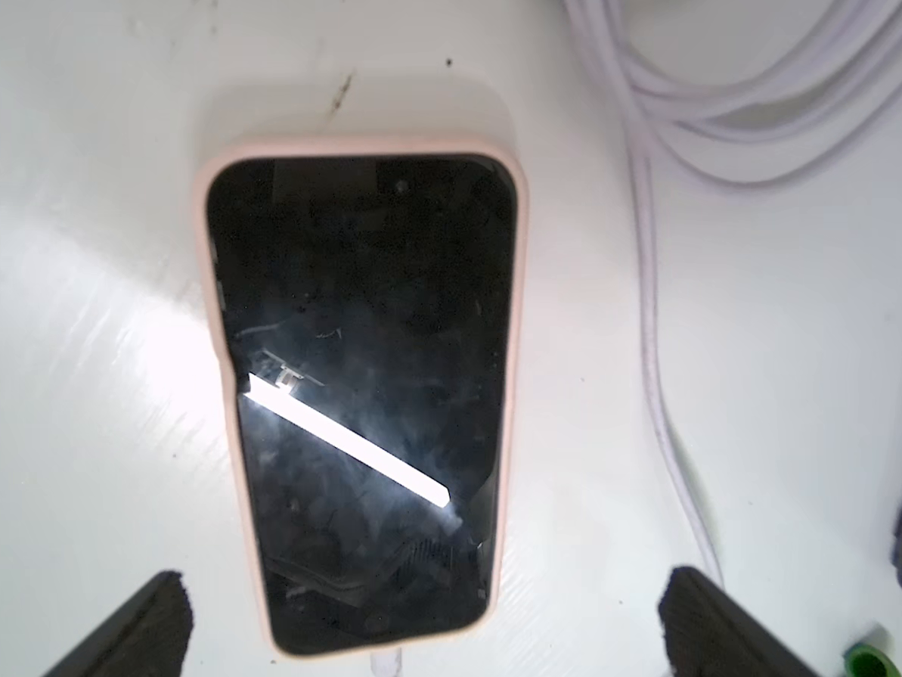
true width of the phone seen at column 362, row 402:
7.3cm
the phone seen at column 362, row 402 distance to camera:
13.4cm
